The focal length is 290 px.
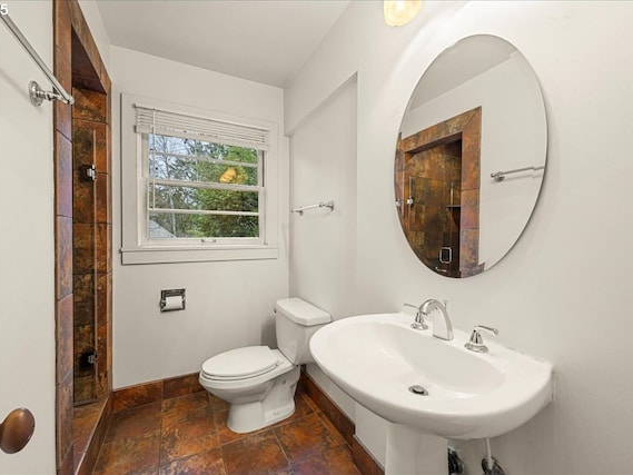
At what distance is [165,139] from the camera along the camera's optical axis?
2034 mm

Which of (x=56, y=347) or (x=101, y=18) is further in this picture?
(x=101, y=18)

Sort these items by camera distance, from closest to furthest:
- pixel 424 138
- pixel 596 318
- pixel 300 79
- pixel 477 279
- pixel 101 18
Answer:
pixel 596 318
pixel 477 279
pixel 424 138
pixel 101 18
pixel 300 79

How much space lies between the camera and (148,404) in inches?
75.8

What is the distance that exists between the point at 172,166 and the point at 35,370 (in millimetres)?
1537

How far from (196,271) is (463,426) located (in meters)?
1.90

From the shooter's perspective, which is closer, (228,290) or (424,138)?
(424,138)

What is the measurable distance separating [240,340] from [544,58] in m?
2.28

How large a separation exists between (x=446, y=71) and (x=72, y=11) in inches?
58.4

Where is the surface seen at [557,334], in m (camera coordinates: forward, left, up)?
(0.73, -0.61, -0.25)

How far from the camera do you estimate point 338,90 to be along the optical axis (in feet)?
5.42

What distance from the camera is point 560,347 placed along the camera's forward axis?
731 mm

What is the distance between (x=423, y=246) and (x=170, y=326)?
5.88ft

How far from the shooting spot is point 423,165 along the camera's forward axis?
112cm

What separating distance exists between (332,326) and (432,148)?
2.52ft

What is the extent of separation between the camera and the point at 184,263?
203 centimetres

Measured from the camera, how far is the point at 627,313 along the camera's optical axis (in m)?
0.62

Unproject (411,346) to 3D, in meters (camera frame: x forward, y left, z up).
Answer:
(1.02, -0.33, -0.39)

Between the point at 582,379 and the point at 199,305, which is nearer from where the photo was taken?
the point at 582,379

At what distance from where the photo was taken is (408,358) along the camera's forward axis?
1025 mm

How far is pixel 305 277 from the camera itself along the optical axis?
214 cm

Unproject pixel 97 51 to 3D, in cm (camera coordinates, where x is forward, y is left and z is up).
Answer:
(150, 117, 99)

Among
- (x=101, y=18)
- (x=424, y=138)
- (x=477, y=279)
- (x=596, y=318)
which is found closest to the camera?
(x=596, y=318)
